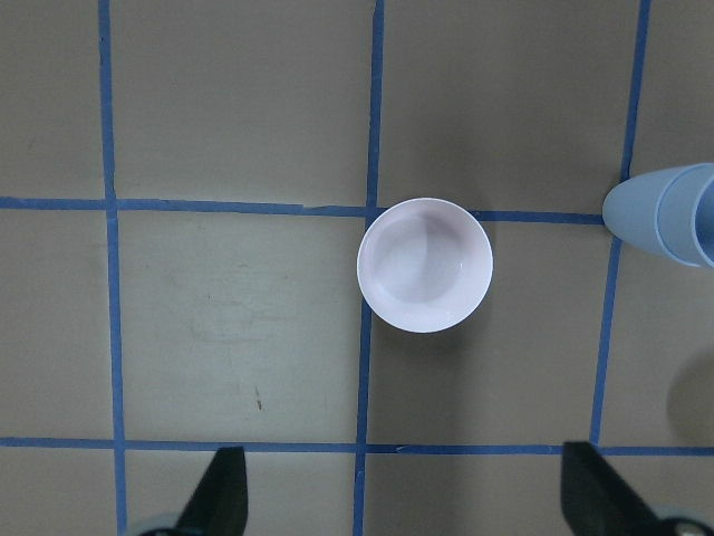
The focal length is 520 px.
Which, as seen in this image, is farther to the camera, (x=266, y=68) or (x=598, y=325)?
(x=598, y=325)

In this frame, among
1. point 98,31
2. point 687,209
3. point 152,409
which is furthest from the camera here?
point 152,409

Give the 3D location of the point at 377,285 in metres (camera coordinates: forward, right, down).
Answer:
(0.477, 0.011, 0.017)

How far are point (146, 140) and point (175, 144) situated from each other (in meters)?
0.03

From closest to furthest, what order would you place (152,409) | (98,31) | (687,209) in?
(687,209) < (98,31) < (152,409)

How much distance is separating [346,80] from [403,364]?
0.27 metres

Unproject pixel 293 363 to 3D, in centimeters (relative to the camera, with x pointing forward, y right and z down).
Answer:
(49.4, -6.8, 9.2)

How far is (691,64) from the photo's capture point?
46.2cm

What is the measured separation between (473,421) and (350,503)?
14.8 cm

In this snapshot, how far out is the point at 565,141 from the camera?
47.1 cm

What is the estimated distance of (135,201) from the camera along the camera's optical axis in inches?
18.23

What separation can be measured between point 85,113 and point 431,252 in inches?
12.82

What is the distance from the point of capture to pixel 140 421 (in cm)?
49.8

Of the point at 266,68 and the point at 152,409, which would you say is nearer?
the point at 266,68

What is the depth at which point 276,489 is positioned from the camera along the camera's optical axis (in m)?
0.52

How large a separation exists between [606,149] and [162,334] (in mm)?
441

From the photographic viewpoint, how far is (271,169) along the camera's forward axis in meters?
0.46

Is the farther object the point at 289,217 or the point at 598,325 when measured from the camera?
the point at 598,325

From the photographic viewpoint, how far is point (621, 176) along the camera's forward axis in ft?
1.57

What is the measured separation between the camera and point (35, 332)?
1.569ft

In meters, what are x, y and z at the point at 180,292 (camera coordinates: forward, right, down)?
(0.477, -0.170, 0.023)

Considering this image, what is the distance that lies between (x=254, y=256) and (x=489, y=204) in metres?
0.22

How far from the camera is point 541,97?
0.46m
